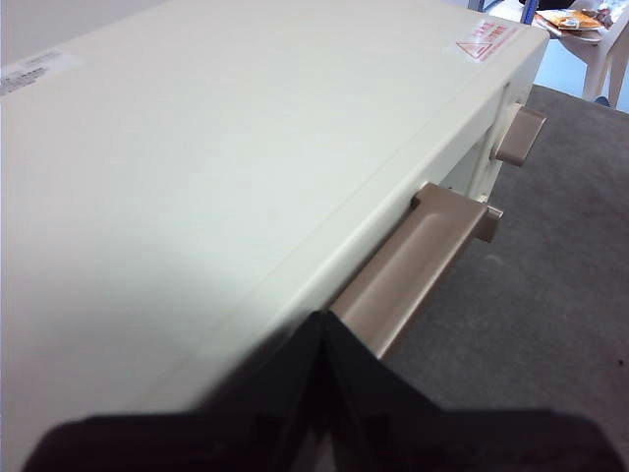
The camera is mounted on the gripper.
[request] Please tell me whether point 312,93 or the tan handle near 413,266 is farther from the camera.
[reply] point 312,93
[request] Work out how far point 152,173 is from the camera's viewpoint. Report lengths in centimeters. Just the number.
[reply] 16.4
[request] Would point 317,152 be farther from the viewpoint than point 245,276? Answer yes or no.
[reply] yes
